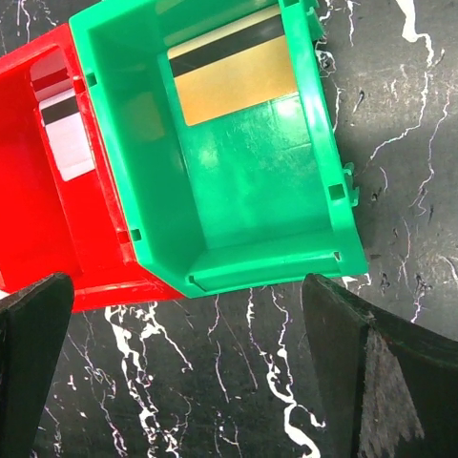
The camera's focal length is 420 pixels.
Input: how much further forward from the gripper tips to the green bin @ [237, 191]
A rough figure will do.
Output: Something like 13cm.
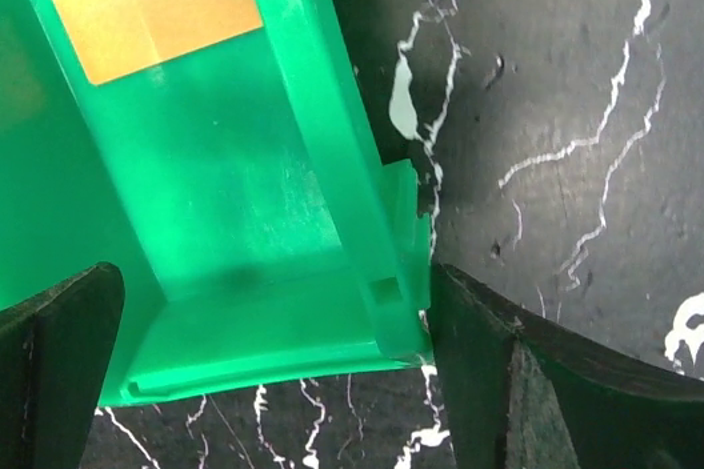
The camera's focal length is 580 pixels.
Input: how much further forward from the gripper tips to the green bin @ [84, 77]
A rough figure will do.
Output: Something like 8cm.
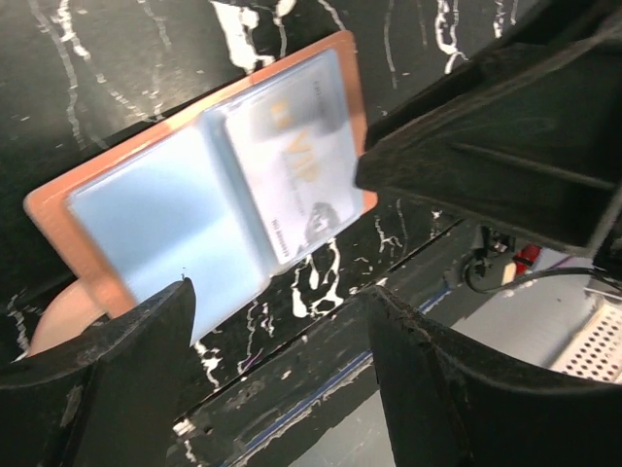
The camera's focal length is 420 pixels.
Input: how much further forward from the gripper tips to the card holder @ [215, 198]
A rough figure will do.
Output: Something like 5cm.
